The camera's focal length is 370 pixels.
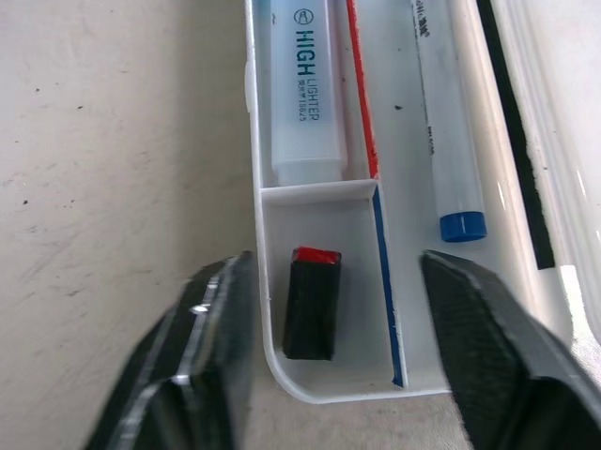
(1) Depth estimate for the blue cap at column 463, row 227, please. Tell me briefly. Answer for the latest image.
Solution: About 0.11 m from the camera.
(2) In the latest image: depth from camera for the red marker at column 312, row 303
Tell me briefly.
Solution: About 0.11 m.
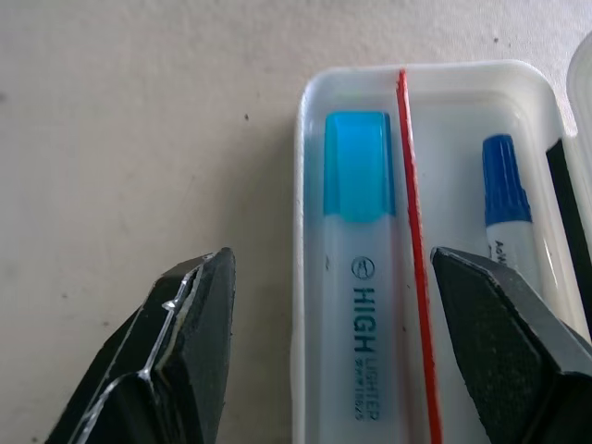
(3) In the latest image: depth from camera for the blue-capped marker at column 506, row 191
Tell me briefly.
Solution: It's roughly 0.11 m from the lens.
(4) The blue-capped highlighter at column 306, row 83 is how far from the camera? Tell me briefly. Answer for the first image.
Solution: About 0.12 m.
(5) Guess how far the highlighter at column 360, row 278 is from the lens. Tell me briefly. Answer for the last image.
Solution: Its depth is about 0.11 m.
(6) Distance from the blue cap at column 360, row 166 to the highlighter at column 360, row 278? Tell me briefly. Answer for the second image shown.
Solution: Close to 0.04 m.
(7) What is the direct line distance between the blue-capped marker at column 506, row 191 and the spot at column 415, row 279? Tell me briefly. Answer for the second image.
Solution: About 0.04 m.
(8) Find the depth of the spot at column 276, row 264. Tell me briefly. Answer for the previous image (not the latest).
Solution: Depth: 0.12 m.
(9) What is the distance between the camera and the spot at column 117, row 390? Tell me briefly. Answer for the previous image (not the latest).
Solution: 0.06 m or so.
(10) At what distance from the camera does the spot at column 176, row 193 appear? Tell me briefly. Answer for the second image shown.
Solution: 0.14 m, roughly.
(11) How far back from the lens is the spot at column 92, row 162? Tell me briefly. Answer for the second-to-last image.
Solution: Somewhere near 0.14 m.
